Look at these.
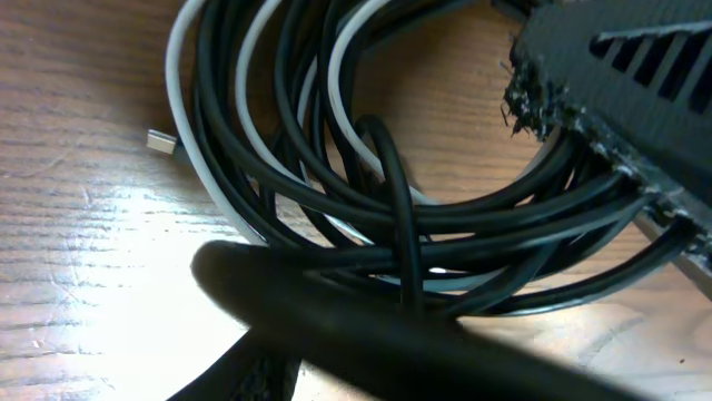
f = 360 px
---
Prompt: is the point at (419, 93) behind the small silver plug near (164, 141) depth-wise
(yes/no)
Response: Yes

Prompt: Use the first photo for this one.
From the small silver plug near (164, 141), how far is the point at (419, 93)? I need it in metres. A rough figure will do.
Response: 0.09 m

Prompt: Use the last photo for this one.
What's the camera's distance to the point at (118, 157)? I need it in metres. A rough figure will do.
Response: 0.11 m

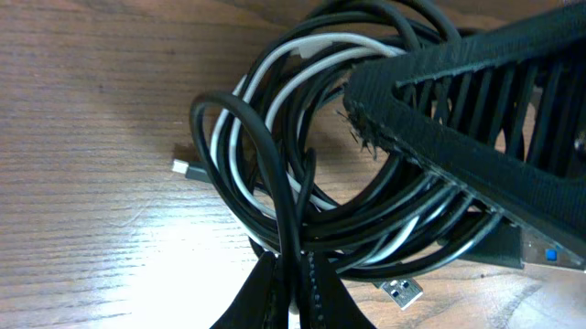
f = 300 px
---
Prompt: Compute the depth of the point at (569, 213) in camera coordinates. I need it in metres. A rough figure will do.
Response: 0.06 m

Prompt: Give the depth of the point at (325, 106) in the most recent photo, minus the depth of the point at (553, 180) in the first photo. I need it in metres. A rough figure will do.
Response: 0.10 m

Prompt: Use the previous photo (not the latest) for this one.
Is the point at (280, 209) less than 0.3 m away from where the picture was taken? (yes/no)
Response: Yes

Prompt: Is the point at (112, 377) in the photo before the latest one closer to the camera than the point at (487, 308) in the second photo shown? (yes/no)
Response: Yes

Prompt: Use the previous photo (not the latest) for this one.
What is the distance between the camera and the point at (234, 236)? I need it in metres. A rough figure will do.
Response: 0.12 m

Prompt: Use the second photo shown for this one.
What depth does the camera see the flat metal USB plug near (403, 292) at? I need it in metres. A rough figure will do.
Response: 0.19 m

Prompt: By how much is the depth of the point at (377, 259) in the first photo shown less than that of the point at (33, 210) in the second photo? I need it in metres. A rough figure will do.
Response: 0.06 m

